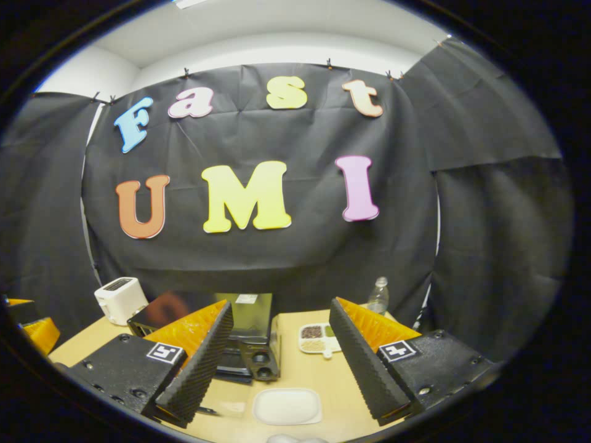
Prompt: Which of the two, point (313, 131) or point (284, 373), is further from the camera?
Response: Point (313, 131) is more distant.

Prompt: Taking 33 cm as the threshold, is point (277, 143) beyond it from the camera? Write 1 for yes and 0 for no.
Response: 1

Prompt: How far away from the viewer does point (355, 151) sit? Roughly is fine.
Response: Approximately 76 cm.

Prompt: Find which of point (420, 229) and point (187, 159) lies farther from the camera.
Response: I'd go with point (420, 229).

